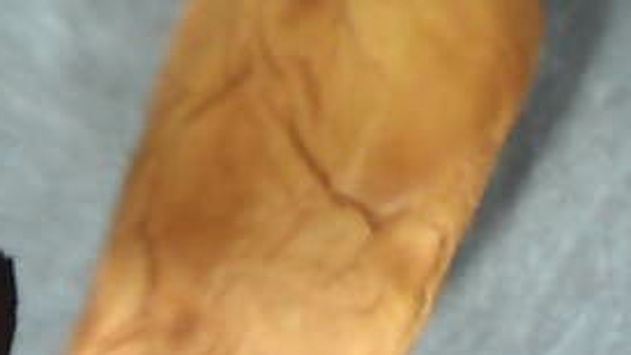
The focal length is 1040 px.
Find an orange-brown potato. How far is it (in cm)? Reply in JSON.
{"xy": [346, 81], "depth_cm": 12.4}
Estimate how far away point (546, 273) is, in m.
0.172
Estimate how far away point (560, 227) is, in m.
0.169
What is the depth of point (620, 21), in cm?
16.0
